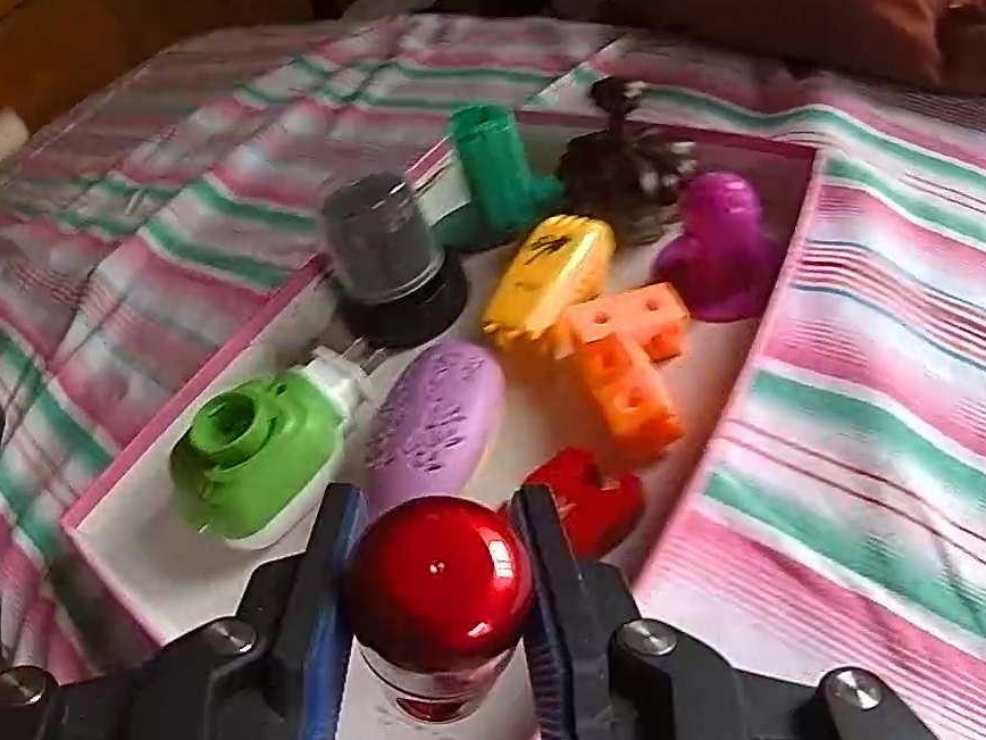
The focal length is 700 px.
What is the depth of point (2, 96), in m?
0.859
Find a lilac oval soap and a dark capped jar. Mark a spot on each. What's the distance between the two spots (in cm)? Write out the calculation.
Lilac oval soap: at (435, 421), depth ≈ 22.1 cm
Dark capped jar: at (387, 251), depth ≈ 27.4 cm
Difference in the image plane ≈ 6.2 cm
Depth difference = 27.4 - 22.1 = 5.3 cm
Distance = sqrt(difference in the image plane^2 + depth difference^2) = sqrt(6.2^2 + 5.3^2) = 8.2 cm
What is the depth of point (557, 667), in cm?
7.7
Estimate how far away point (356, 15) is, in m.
0.783
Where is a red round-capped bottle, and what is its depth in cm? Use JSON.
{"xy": [441, 575], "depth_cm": 9.3}
